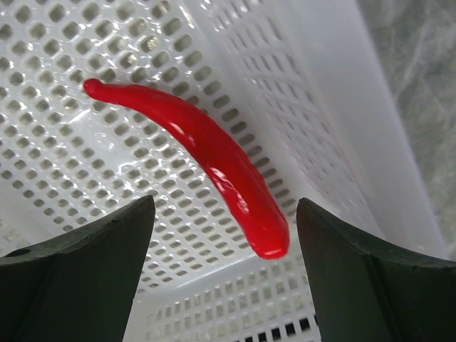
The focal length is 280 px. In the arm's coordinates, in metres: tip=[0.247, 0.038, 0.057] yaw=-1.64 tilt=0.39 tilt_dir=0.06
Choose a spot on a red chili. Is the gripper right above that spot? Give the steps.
Red chili: at (241, 185)
Where the gripper would land: (225, 190)
Gap right in the image ≈ 0.009 m
Gap up in the image ≈ 0.004 m
Image right, in the arm's axes = (cos(yaw), sin(yaw)) = (cos(-1.64), sin(-1.64)) = (-0.069, -0.998)
Image up, in the arm's axes = (-sin(yaw), cos(yaw)) = (0.998, -0.069)
Move = gap right × image right + gap up × image up = 0.009 × (-0.069, -0.998) + 0.004 × (0.998, -0.069) = (0.003, -0.009) m
New position = tip + move = (0.247, 0.038) + (0.003, -0.009) = (0.250, 0.029) m
Length of the move = √(0.003² + (-0.009)²) = 0.009 m
Lined up (within 0.02 m)? 0.009 < 0.02, so yes
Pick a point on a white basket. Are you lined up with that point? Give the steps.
White basket: at (75, 162)
Where the gripper would land: (225, 190)
Gap right in the image ≈ -0.105 m
Gap up in the image ≈ 0.003 m
Image right, in the arm's axes = (cos(yaw), sin(yaw)) = (cos(-1.64), sin(-1.64)) = (-0.069, -0.998)
Image up, in the arm's axes = (-sin(yaw), cos(yaw)) = (0.998, -0.069)
Move = gap right × image right + gap up × image up = -0.105 × (-0.069, -0.998) + 0.003 × (0.998, -0.069) = (0.010, 0.105) m
New position = tip + move = (0.247, 0.038) + (0.010, 0.105) = (0.257, 0.143) m
Length of the move = √(0.010² + 0.105²) = 0.105 m
Lined up (within 0.02 m)? 0.105 ≥ 0.02, so no
